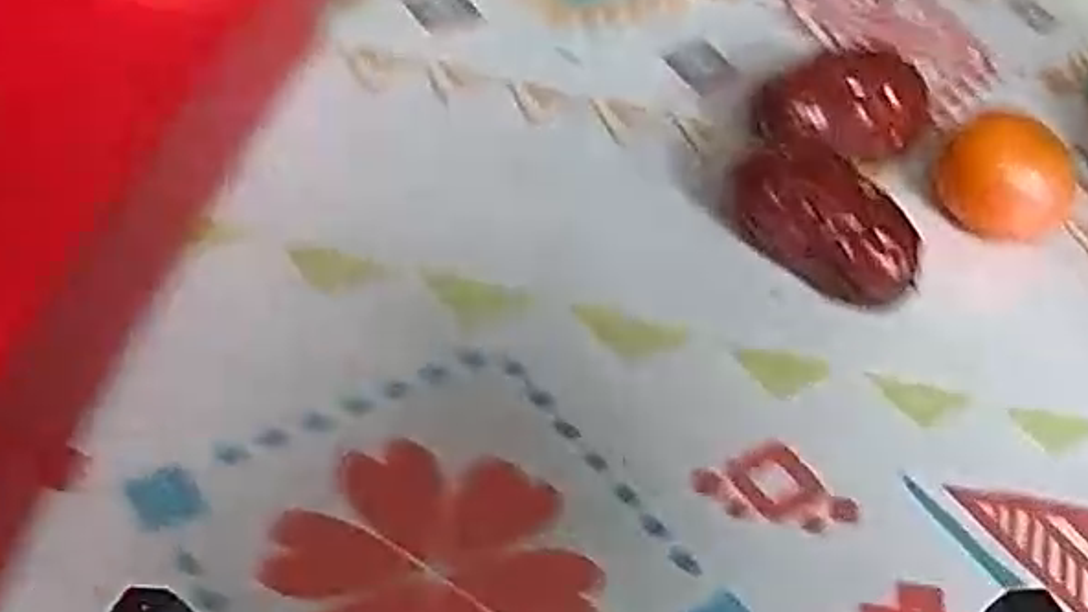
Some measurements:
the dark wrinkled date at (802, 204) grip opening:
2.5 cm
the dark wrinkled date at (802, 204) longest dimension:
4.4 cm
